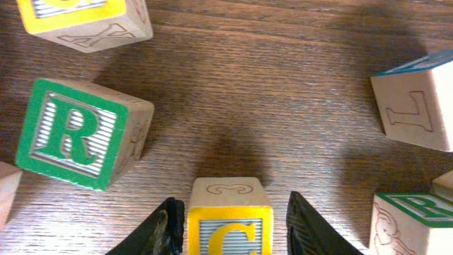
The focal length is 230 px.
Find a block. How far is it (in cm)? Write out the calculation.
Position in the image: (230, 219)
Endpoints: (188, 216), (272, 216)
Size in the image = 272 - 188 = 84 px
Real size ≈ 2.8 cm
Distance from the camera = focal length · real size / size in the image = 230 · 2.8 / 84 = 7.7 cm
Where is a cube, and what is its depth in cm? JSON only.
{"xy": [413, 88], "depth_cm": 8.3}
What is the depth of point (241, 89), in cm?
10.4
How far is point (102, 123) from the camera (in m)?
0.07
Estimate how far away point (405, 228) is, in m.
0.09
